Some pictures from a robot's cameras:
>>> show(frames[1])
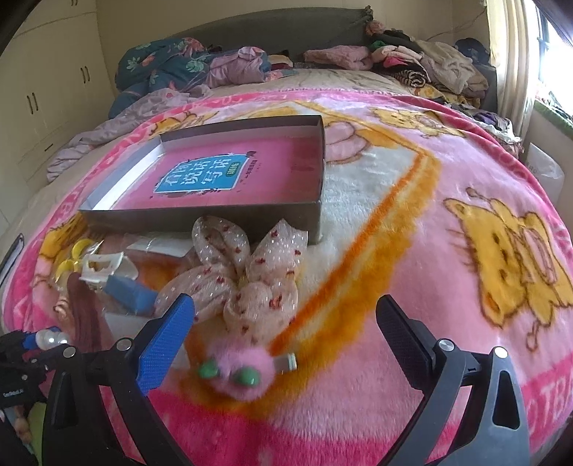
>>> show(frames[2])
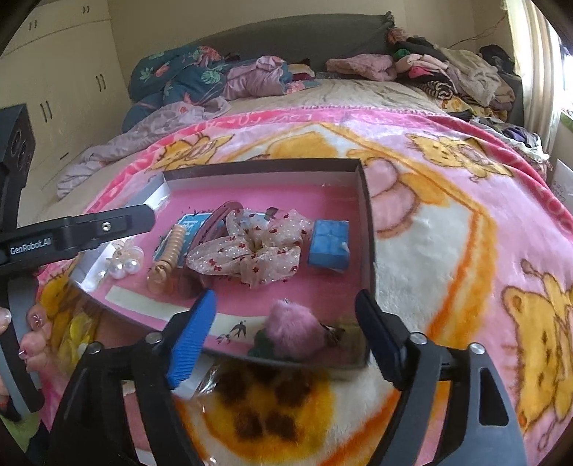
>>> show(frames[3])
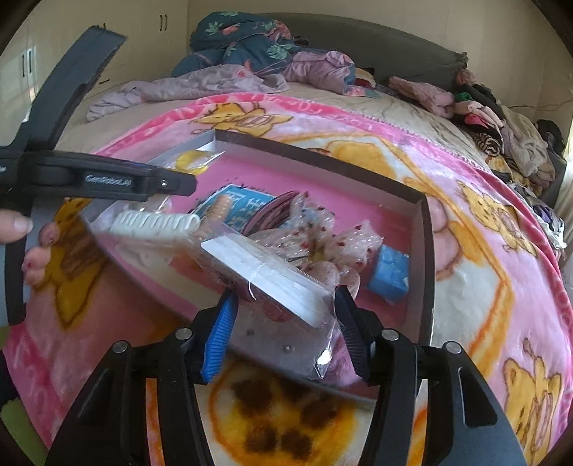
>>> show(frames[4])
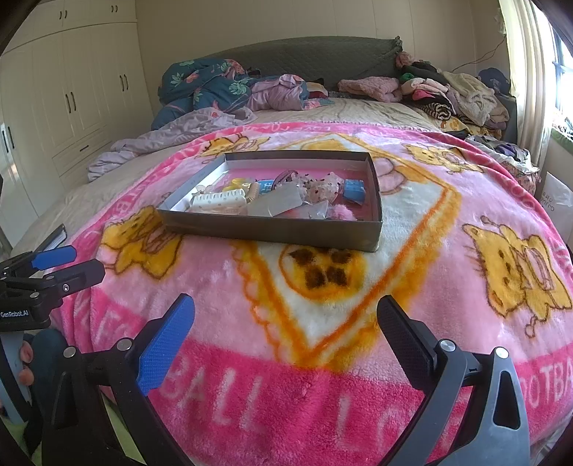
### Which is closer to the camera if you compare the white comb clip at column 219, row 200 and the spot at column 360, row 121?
The white comb clip at column 219, row 200 is nearer the lens.

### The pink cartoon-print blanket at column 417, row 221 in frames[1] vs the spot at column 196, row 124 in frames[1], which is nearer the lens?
Should be the pink cartoon-print blanket at column 417, row 221 in frames[1].

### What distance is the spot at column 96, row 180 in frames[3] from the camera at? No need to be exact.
I'd say 8 cm.

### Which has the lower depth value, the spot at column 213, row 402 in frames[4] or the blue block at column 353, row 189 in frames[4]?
The spot at column 213, row 402 in frames[4] is closest.

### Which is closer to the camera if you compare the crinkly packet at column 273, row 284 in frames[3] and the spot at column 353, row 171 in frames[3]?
The crinkly packet at column 273, row 284 in frames[3] is in front.

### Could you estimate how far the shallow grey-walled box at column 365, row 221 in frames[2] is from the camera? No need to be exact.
Close to 19 cm.

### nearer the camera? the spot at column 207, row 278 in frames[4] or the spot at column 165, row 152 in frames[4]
The spot at column 207, row 278 in frames[4] is the nearer one.

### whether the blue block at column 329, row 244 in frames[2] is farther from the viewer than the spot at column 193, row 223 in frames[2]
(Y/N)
N.

